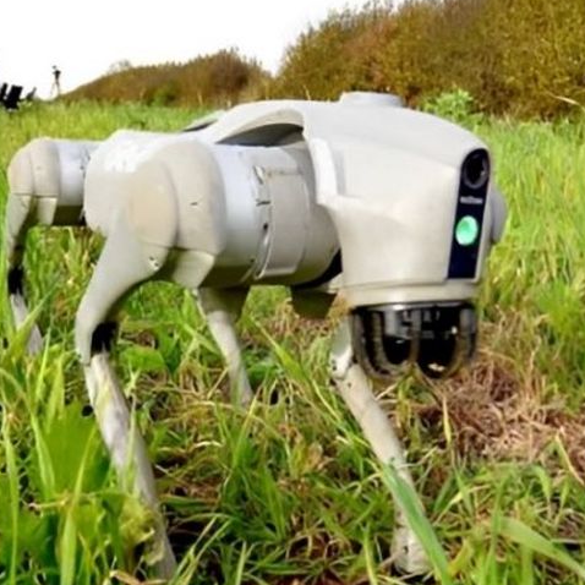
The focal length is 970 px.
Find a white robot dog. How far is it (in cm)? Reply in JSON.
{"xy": [274, 225], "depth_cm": 84.0}
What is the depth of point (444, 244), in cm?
78.7
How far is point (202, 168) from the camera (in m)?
0.832
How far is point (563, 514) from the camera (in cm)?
111.3
